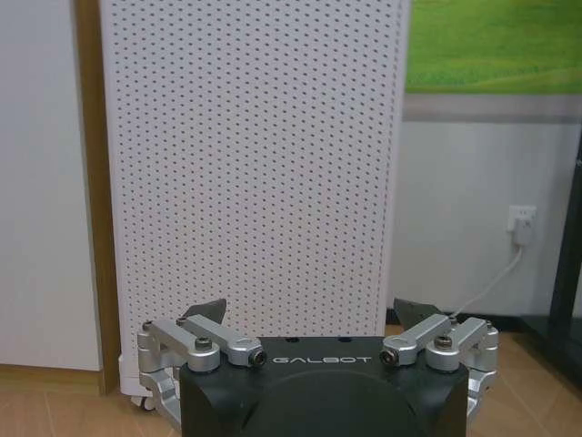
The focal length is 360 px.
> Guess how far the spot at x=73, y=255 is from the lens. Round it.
About 76 centimetres.
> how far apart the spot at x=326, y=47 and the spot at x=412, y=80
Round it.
58 centimetres
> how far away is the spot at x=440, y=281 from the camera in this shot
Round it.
Looks like 119 centimetres.
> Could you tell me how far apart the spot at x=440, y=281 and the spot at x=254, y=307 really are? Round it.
Best guess: 75 centimetres.
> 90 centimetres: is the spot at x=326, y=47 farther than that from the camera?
nope
